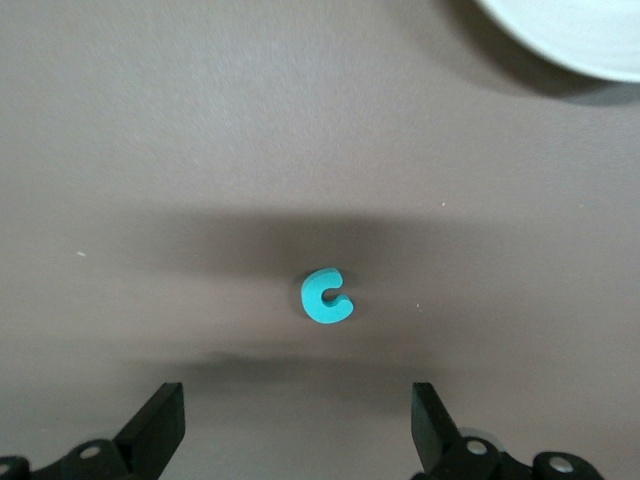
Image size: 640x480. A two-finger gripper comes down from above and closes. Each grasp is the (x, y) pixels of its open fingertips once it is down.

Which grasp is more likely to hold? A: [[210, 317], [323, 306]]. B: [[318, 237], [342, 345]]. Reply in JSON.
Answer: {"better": "B", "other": "finger_hits_object"}

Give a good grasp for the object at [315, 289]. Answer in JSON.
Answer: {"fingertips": [[280, 308], [367, 281]]}

